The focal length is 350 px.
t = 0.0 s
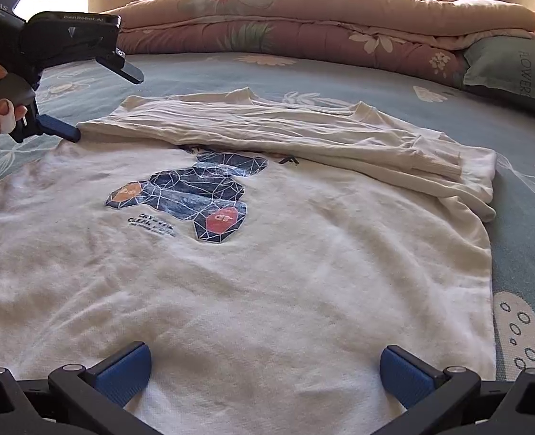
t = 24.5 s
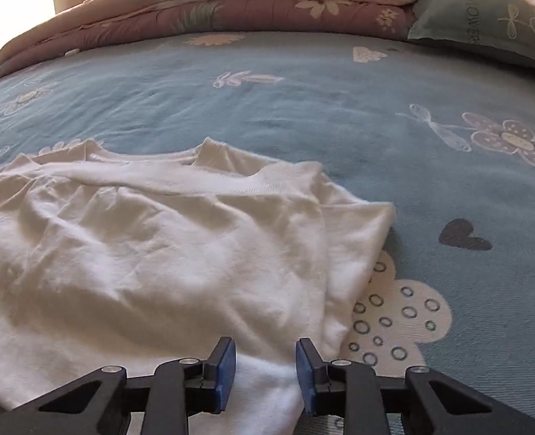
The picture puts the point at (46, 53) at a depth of 105.5 cm.
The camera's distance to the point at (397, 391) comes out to 8.0 cm.
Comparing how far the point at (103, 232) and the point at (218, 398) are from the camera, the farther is the point at (103, 232).
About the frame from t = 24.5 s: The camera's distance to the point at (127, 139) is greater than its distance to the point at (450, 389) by 32.3 cm.
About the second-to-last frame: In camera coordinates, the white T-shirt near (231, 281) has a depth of 17.8 cm.
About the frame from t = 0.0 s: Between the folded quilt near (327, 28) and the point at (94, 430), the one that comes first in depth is the point at (94, 430).
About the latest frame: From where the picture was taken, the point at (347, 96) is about 45.1 cm away.
